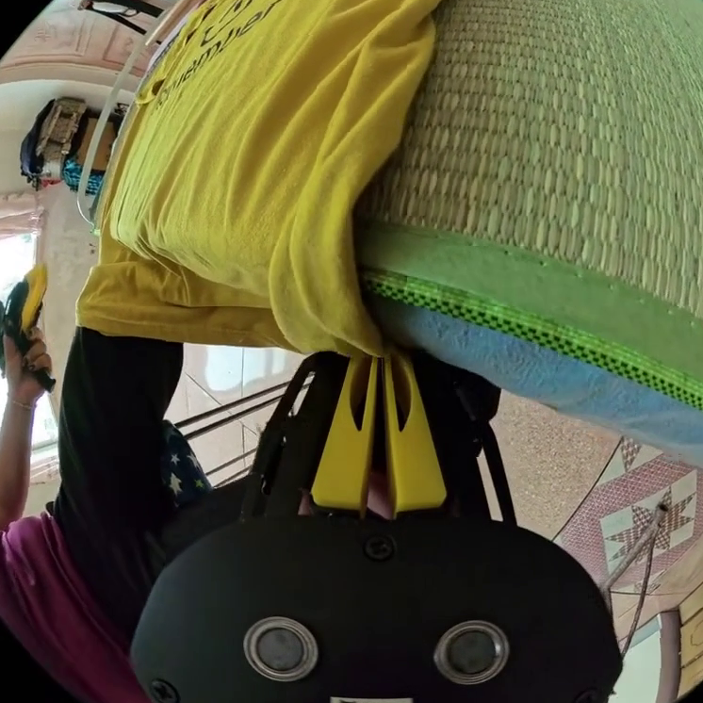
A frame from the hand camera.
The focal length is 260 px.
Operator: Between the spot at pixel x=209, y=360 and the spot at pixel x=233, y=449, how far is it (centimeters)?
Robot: 54.5
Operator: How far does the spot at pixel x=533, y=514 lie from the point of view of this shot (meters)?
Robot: 0.587
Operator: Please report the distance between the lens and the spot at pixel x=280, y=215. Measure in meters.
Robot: 0.092
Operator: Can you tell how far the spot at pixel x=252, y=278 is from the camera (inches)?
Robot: 5.1
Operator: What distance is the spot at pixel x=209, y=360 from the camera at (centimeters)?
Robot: 145.4
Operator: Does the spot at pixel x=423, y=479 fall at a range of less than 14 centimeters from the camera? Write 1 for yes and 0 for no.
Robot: 1
